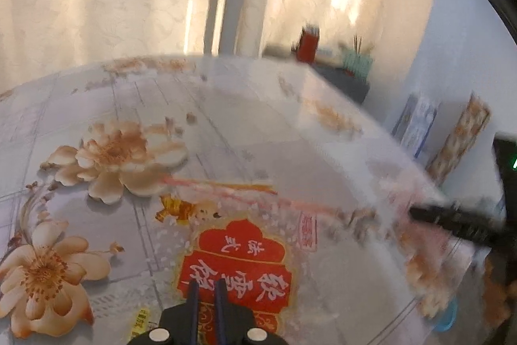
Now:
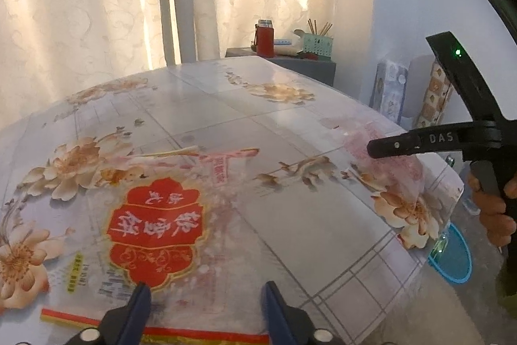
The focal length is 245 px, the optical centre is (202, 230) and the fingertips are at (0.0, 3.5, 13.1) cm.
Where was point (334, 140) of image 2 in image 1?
[380, 189]
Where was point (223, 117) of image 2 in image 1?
[280, 136]
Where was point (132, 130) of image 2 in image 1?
[184, 128]
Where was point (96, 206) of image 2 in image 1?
[149, 224]
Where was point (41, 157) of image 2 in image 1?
[72, 133]
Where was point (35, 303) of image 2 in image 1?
[75, 334]
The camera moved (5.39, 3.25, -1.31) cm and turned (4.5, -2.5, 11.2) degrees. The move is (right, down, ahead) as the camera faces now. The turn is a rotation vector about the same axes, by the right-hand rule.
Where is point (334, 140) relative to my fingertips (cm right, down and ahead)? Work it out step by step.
In image 1: (380, 189)
Lens distortion: too large to triangulate
Depth by eye: about 23.0 cm
Right of the camera: about 14.6 cm
Down from the camera: about -10.0 cm
From the fingertips = (right, down, depth) - fingertips = (14.6, -10.0, 23.0) - (0.0, 3.5, 13.1) = (14.6, -13.5, 9.9) cm
Between the fingers? no
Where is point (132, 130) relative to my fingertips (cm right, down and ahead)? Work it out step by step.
In image 1: (184, 128)
Lens distortion: too large to triangulate
Depth by eye: about 25.7 cm
Right of the camera: about -8.1 cm
Down from the camera: about -11.4 cm
From the fingertips = (right, down, depth) - fingertips = (-8.1, -11.4, 25.7) - (0.0, 3.5, 13.1) = (-8.1, -14.9, 12.6) cm
Between the fingers? no
